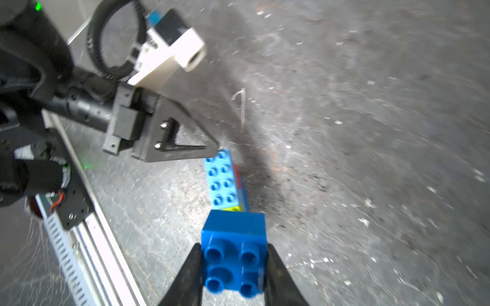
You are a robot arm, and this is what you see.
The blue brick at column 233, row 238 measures 1.2 in across.
